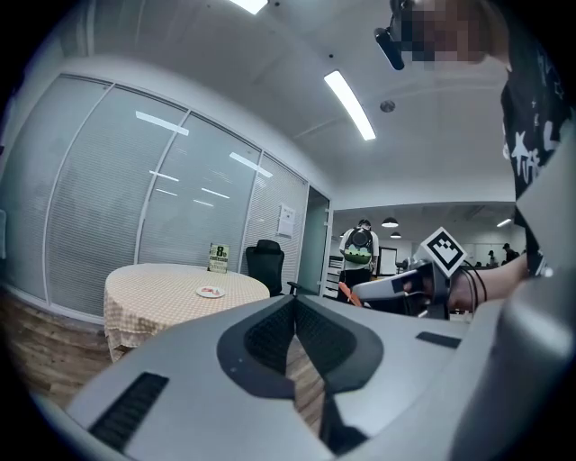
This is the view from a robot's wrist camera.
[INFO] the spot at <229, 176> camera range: 149 cm
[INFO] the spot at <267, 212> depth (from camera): 189 cm
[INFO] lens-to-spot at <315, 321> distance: 8 cm
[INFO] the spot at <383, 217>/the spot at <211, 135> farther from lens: the spot at <383, 217>
